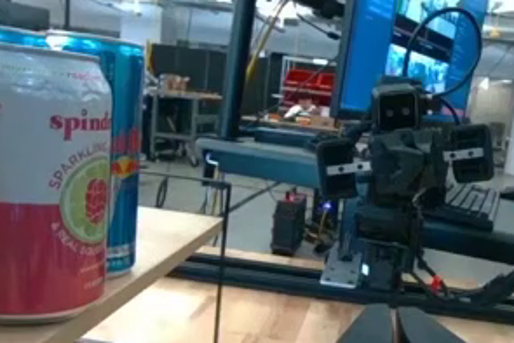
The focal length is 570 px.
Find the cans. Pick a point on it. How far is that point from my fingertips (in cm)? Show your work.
Where the fingertips would meet: pixel (395, 331), depth ≈ 11.0 cm
Cans: pixel (25, 174), depth ≈ 23.3 cm
Forward = object depth − fingertip depth = 23.3 − 11.0 = 12.3 cm
Right of the fingertips ≈ -14.2 cm
Down from the fingertips ≈ -4.3 cm
Distance = √(forward² + right² + down²) = √(12.3² + (-14.2)² + (-4.3)²) = 19.3 cm
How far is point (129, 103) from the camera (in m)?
0.298
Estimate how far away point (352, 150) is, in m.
0.600
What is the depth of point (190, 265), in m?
0.801
